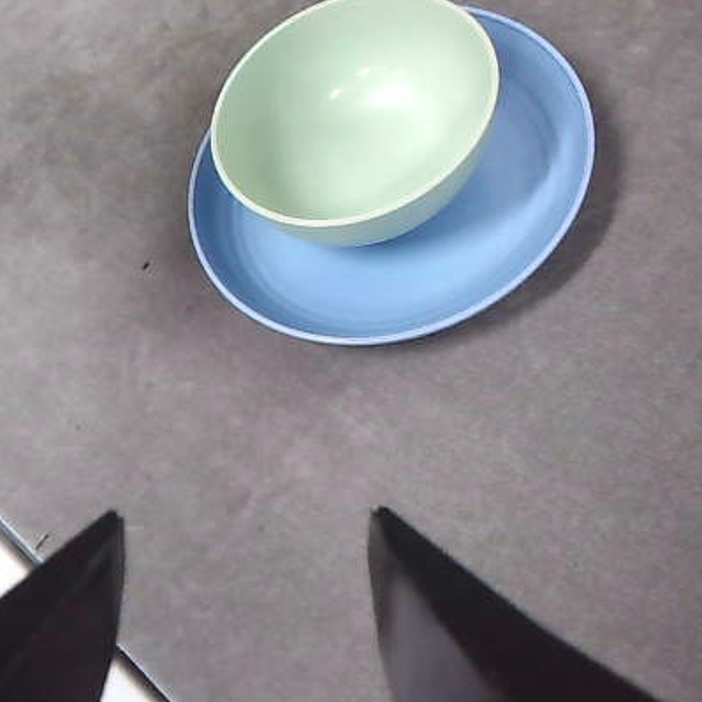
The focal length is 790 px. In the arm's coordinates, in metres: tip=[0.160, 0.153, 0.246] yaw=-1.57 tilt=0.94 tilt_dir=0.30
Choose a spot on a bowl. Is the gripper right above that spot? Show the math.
Bowl: at (356, 111)
Going straight down, the gripper lands at: (458, 692)
Error right in the image ≈ -0.013 m
Error up in the image ≈ 0.280 m
Image right, in the arm's axes = (cos(yaw), sin(yaw)) = (cos(-1.57), sin(-1.57)) = (0.001, -1.000)
Image up, in the arm's axes = (-sin(yaw), cos(yaw)) = (1.000, 0.001)
Move = error right × image right + error up × image up = -0.013 × (0.001, -1.000) + 0.280 × (1.000, 0.001) = (0.280, 0.013) m
Target = tip + move = (0.160, 0.153) + (0.280, 0.013) = (0.440, 0.166) m
Length of the move = √(0.280² + 0.013²) = 0.280 m
Lined up (within 0.02 m)? 0.280 ≥ 0.02, so no
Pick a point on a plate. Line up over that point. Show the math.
Plate: at (512, 210)
Going straight down, the gripper lands at: (458, 692)
Error right in the image ≈ 0.053 m
Error up in the image ≈ 0.209 m
Image right, in the arm's axes = (cos(yaw), sin(yaw)) = (cos(-1.57), sin(-1.57)) = (0.001, -1.000)
Image up, in the arm's axes = (-sin(yaw), cos(yaw)) = (1.000, 0.001)
Move = error right × image right + error up × image up = 0.053 × (0.001, -1.000) + 0.209 × (1.000, 0.001) = (0.209, -0.053) m
Target = tip + move = (0.160, 0.153) + (0.209, -0.053) = (0.369, 0.100) m
Length of the move = √(0.209² + (-0.053)²) = 0.216 m
Lined up to begin with (within 0.02 m)? 0.216 ≥ 0.02, so no
